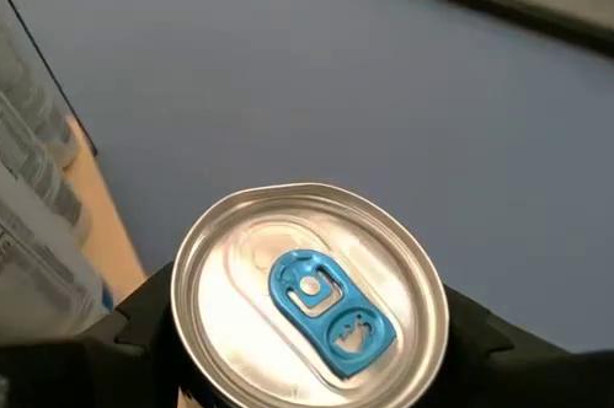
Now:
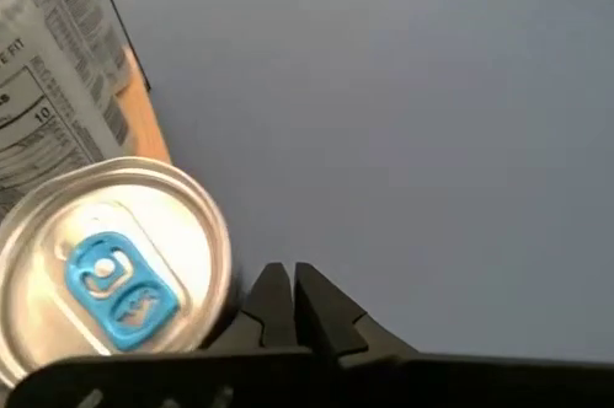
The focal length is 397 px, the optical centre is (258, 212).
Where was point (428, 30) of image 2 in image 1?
[356, 79]
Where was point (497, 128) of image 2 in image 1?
[424, 172]
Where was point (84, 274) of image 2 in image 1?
out of view
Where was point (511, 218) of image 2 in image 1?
[443, 256]
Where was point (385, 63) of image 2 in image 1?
[320, 113]
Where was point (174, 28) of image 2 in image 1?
[114, 86]
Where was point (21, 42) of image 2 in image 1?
out of view
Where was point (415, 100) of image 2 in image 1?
[350, 148]
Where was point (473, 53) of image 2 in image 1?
[396, 101]
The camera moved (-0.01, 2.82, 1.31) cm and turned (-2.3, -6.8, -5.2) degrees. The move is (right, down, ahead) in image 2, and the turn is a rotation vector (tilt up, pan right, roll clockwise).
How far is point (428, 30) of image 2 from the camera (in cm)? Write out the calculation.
In image 1: (356, 79)
Lens distortion: small
Without the rotation = (356, 79) rotated by (2.3, 6.8, 5.2) degrees = (423, 68)
Parallax in y = 68 - 30 = 38 px
Pixels from centre = 68 - 212 = -144 px
Depth = (focal length * move down - pixels from centre * move ahead) / parallax = (397 * 2.82 - (-144) * 1.31) / 38 = (1119.54 - (-188.64)) / 38 = 1308.18 / 38 = 34.4 cm
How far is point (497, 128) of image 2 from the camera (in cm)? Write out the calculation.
In image 1: (424, 172)
Lens distortion: small
Without the rotation = (424, 172) rotated by (2.3, 6.8, 5.2) degrees = (487, 171)
Parallax in y = 171 - 128 = 43 px
Pixels from centre = 171 - 212 = -41 px
Depth = (focal length * move down - pixels from centre * move ahead) / parallax = (397 * 2.82 - (-41) * 1.31) / 43 = (1119.54 - (-53.71)) / 43 = 1173.25 / 43 = 27.3 cm
